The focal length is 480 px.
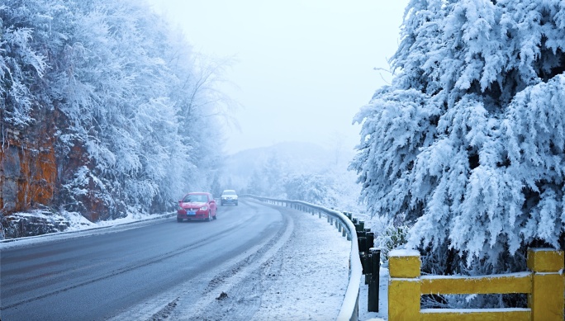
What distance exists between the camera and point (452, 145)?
557cm

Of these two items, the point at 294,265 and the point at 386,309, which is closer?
the point at 386,309

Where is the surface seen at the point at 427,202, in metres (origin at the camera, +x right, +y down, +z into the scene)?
(1.81, 0.53, 5.98)

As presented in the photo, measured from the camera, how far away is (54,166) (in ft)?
68.0

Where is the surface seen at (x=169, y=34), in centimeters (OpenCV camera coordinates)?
(-946, -1061, 4028)

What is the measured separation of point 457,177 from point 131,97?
2508 centimetres

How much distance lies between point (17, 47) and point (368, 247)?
666 inches

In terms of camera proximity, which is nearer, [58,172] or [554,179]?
[554,179]

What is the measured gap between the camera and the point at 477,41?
18.0 feet

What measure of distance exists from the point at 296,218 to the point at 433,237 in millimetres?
22138

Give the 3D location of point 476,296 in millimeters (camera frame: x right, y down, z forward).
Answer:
(2585, 1819, 6406)

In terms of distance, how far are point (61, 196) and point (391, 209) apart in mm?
18314

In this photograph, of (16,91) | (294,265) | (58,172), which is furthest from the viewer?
(58,172)

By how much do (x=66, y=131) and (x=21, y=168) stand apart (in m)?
4.61

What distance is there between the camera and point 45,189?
64.8 ft

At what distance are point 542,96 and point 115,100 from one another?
23193 mm

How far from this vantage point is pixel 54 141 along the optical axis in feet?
69.3

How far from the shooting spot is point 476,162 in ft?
19.1

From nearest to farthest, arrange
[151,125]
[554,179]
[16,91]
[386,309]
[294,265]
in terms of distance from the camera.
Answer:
[554,179] < [386,309] < [294,265] < [16,91] < [151,125]

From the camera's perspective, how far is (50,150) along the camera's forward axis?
67.6ft

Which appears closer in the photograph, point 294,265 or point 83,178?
point 294,265

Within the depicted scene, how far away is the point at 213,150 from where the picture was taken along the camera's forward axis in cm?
5206

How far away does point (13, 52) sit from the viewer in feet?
60.9
